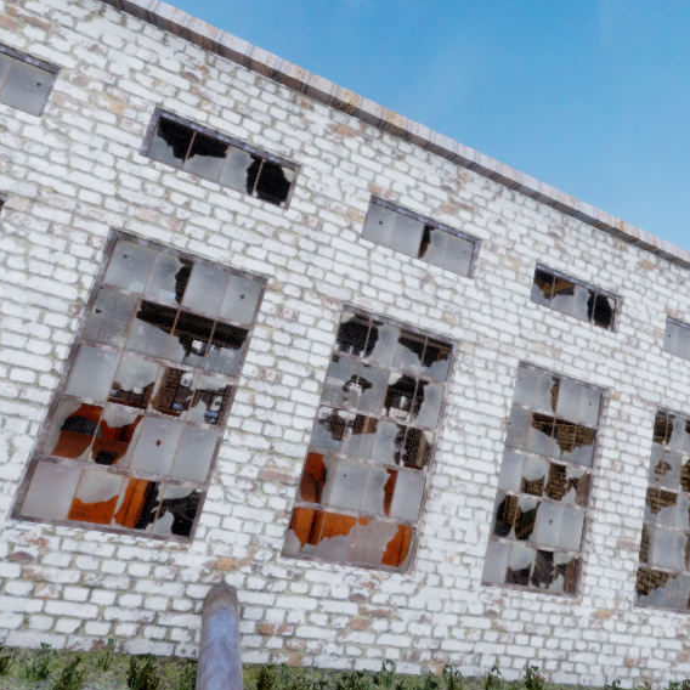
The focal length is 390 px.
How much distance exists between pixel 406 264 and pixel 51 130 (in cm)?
705

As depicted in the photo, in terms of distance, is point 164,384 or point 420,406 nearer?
point 164,384

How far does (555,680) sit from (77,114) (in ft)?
50.0

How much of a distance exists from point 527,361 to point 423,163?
17.3 ft

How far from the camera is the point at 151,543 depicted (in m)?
6.67

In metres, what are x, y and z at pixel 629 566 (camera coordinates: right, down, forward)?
(7.08, 5.51, 9.72)

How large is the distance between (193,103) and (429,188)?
5.21m

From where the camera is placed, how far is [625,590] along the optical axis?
31.5ft

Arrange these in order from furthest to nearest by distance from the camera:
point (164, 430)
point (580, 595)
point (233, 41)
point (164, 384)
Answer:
point (164, 384)
point (164, 430)
point (580, 595)
point (233, 41)

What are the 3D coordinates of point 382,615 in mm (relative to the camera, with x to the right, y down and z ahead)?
(739, 5413, 7762)

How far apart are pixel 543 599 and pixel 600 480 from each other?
3.15m

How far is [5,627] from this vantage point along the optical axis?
5975mm

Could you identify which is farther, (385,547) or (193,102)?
(385,547)

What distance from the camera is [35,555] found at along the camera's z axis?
6173 mm

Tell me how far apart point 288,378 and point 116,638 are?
17.0ft

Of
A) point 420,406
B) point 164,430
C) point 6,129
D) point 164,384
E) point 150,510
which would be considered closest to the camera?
point 6,129

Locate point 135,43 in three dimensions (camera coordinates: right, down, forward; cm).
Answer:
(-397, -572, 735)

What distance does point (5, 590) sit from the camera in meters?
6.02

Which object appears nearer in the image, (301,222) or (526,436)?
(301,222)

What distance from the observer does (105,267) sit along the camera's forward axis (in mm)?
6981

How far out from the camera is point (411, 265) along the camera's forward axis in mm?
8664

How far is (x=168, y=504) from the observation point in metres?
12.8

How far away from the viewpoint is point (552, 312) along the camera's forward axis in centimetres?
971
